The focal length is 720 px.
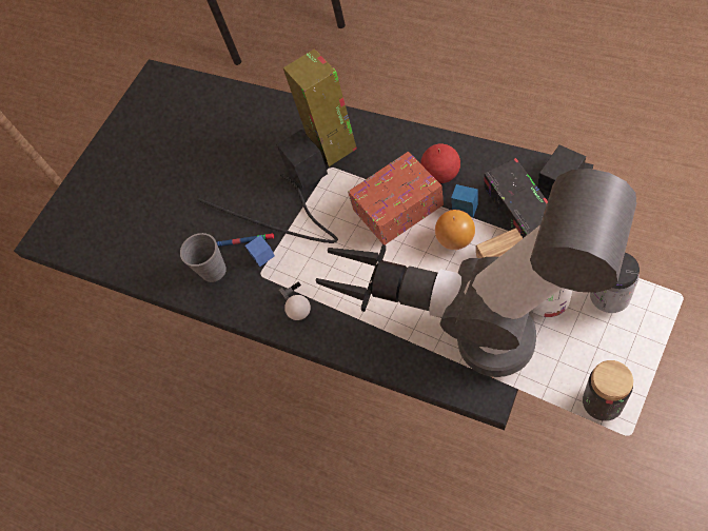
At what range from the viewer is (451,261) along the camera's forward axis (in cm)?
124.9

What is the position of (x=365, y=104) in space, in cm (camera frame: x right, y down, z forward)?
(3.6, -51.6, 232.5)

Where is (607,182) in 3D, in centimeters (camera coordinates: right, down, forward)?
(27.3, -8.9, 77.1)

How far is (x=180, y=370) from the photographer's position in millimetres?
1982

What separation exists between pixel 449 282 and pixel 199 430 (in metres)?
1.05

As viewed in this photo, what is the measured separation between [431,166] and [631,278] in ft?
1.32

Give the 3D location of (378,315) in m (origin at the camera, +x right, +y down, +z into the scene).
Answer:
(0.042, 0.085, 1.224)

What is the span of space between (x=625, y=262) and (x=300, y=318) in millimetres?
528

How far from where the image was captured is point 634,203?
79.4cm

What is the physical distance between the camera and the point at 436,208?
4.265 feet

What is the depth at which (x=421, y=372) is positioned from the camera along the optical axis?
1163 mm

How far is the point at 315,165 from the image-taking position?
134.4 cm

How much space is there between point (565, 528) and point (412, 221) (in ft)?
2.77

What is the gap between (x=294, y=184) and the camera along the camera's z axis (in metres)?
1.38

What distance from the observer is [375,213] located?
1248mm

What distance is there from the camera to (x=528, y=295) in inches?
35.57

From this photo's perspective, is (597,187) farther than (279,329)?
No

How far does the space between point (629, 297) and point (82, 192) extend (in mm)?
1050

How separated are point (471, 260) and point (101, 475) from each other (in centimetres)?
126.2
